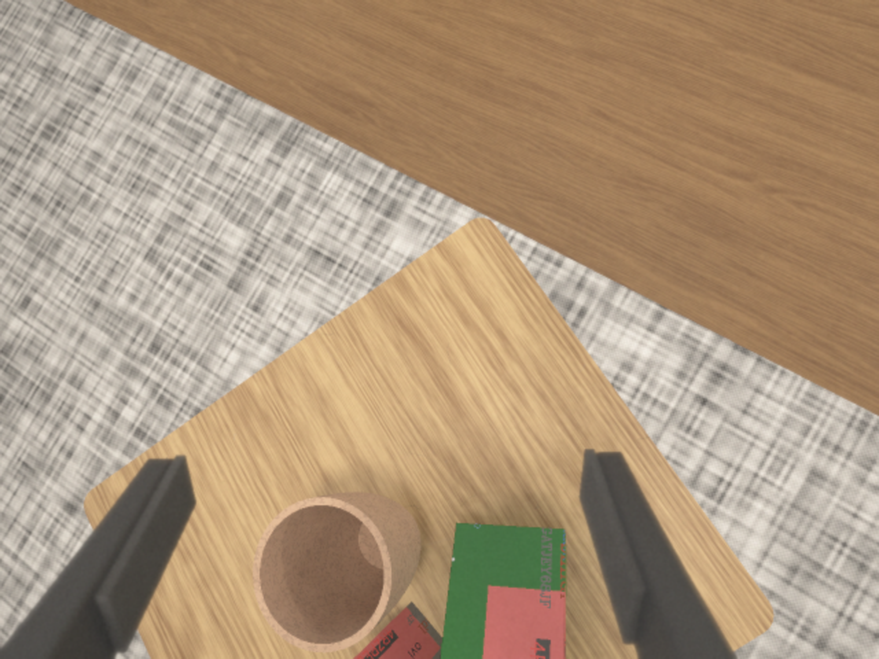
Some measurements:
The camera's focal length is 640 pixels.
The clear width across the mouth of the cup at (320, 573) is 7.0 centimeters.
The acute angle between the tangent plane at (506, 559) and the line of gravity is 60 deg.
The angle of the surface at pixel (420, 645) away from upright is 23 deg.
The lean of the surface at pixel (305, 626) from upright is 1 deg.
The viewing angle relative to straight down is 15 deg.
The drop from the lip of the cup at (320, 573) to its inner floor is 11.8 centimeters.
